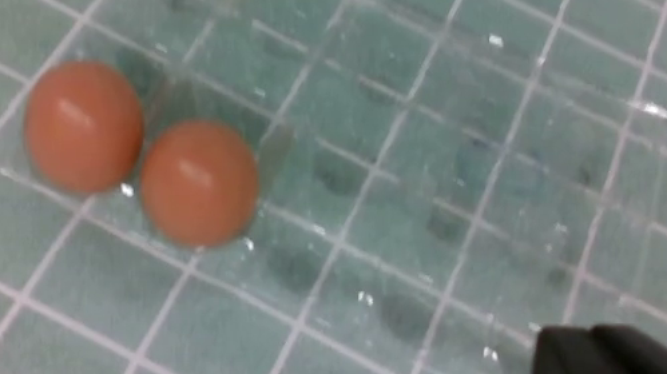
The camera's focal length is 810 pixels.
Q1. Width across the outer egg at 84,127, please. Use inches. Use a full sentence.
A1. The true width of the outer egg at 84,127 is 1.6 inches.

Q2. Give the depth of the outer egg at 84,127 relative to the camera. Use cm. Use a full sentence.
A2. The camera sees the outer egg at 84,127 at a depth of 28.1 centimetres.

